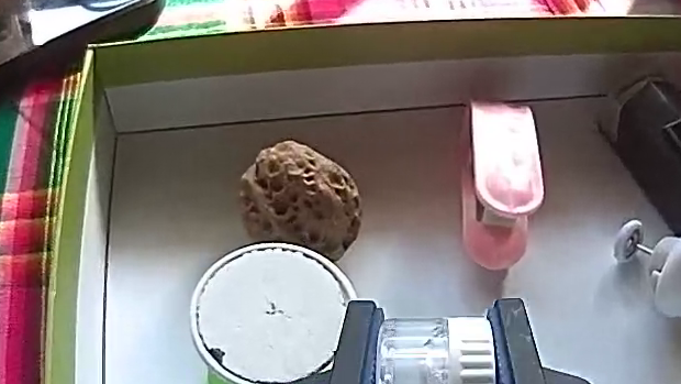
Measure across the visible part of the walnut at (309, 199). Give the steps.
Actual size ~ 3.1 cm
Edges: (240, 181), (362, 213)
Size in pixels = sqrt((362 - 240)**2 + (213 - 181)**2) = 126 px
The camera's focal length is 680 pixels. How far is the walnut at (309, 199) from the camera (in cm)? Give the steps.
Depth = focal length * actual size / size in pixels = 680 * 3.1 / 126 = 16.7 cm
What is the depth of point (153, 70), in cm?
17.5
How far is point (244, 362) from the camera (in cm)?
11.9
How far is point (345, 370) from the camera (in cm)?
9.6
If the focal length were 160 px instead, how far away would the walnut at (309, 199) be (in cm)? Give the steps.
Depth = focal length * actual size / size in pixels = 160 * 3.1 / 126 = 3.9 cm
